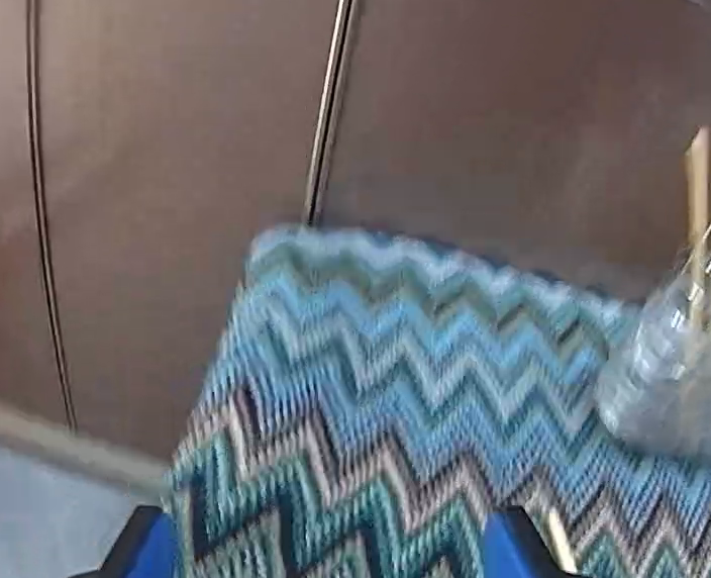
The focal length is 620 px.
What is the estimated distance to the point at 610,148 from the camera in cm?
41.6

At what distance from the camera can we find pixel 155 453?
715 millimetres

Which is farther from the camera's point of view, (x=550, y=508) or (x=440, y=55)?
(x=440, y=55)

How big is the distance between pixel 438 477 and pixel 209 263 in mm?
310

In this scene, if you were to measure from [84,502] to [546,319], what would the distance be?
2.112 feet

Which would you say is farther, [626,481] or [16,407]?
[16,407]

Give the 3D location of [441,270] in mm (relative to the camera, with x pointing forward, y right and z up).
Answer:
(464, 65, 14)

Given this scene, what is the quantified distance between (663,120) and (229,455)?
36.3cm

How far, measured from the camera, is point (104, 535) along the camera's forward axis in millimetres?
713

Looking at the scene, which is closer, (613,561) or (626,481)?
(613,561)

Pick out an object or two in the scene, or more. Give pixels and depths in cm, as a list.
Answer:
- zigzag-patterned cloth (400, 380): 36.2 cm

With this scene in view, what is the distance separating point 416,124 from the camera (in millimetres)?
436

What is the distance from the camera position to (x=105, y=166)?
19.57 inches

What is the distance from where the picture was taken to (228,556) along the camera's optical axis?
24.9cm

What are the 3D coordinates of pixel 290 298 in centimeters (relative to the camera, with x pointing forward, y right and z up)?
(39.4, -4.1, -0.6)

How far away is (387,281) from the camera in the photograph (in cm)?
44.0

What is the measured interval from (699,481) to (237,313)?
0.313 m

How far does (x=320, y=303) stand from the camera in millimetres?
399
